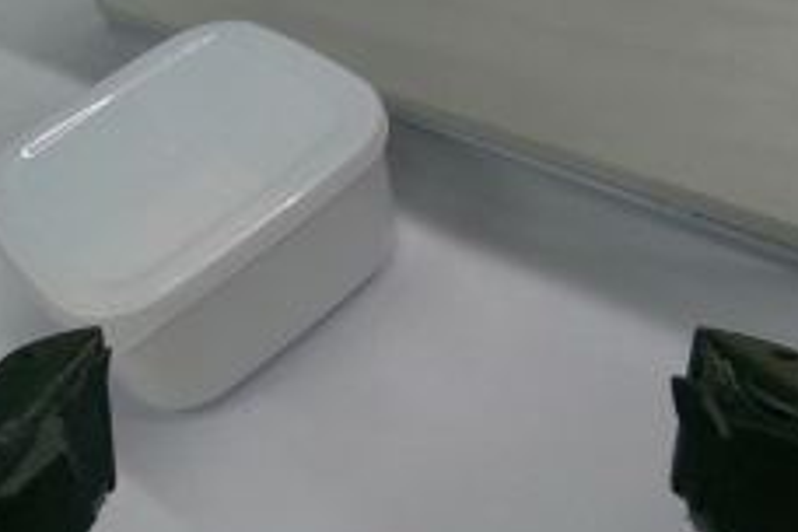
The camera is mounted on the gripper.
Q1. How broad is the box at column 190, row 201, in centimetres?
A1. The box at column 190, row 201: about 12.2 cm.

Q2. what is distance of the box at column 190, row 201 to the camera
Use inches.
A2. I'd say 9.2 in.

